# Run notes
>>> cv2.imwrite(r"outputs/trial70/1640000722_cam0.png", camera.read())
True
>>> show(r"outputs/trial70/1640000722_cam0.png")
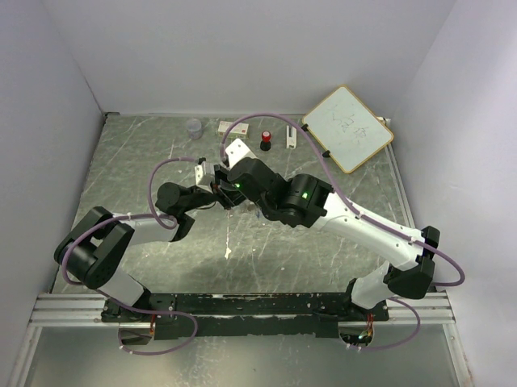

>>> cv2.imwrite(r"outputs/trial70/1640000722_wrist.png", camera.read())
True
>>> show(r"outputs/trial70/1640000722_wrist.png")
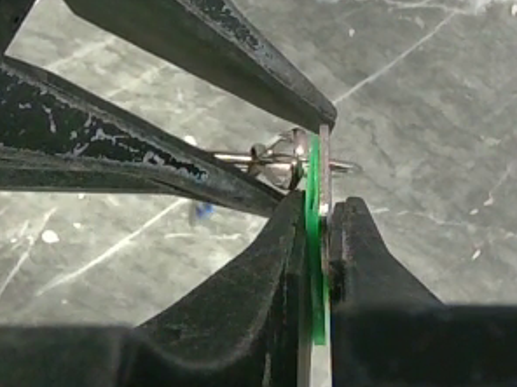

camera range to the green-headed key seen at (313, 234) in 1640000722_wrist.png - 12 cm
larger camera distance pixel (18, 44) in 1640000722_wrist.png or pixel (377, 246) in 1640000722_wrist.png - pixel (18, 44) in 1640000722_wrist.png
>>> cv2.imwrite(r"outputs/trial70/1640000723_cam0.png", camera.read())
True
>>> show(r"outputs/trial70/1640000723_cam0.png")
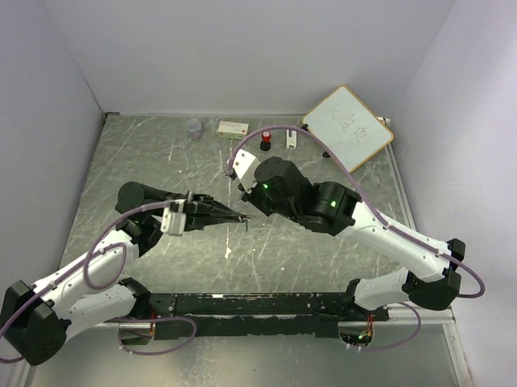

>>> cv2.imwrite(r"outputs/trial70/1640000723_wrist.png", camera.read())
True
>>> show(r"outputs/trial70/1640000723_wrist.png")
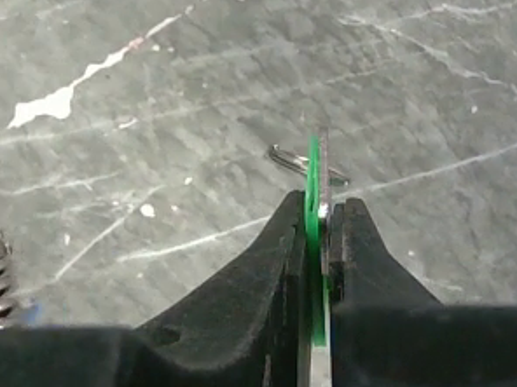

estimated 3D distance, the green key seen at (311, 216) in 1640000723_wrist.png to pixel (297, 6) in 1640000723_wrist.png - 33 cm
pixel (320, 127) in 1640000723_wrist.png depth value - 44 cm
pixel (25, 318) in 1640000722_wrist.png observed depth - 41 cm
